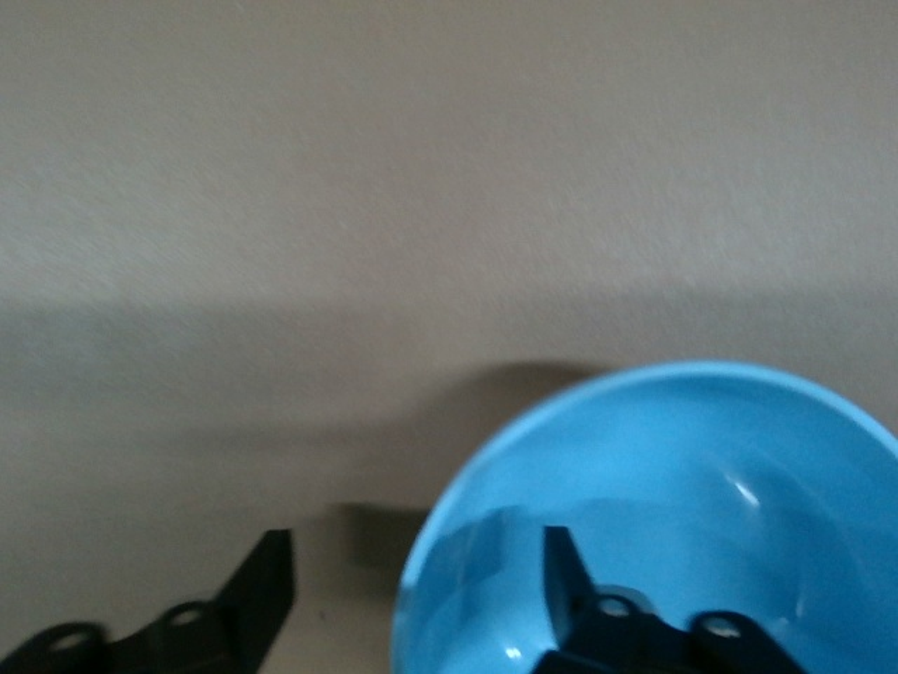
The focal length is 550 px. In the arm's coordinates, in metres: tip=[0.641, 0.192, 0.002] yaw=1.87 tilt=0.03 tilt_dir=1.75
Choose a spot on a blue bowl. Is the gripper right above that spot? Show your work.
Blue bowl: pixel (709, 485)
Spot straight below the gripper: (419, 548)
Error right in the picture ~ 0.091 m
Error up in the picture ~ 0.016 m
Picture right, in the arm's axes = (cos(yaw), sin(yaw)) = (cos(1.87), sin(1.87)) = (-0.295, 0.956)
Picture up, in the arm's axes = (-sin(yaw), cos(yaw)) = (-0.956, -0.295)
Move = error right * picture right + error up * picture up = 0.091 * (-0.295, 0.956) + 0.016 * (-0.956, -0.295) = (-0.042, 0.082) m
Goal = tip + move = (0.641, 0.192) + (-0.042, 0.082) = (0.599, 0.274) m
Distance to move = sqrt((-0.042)**2 + 0.082**2) = 0.092 m
Lined up (within 0.02 m)? 0.092 >= 0.02, so no
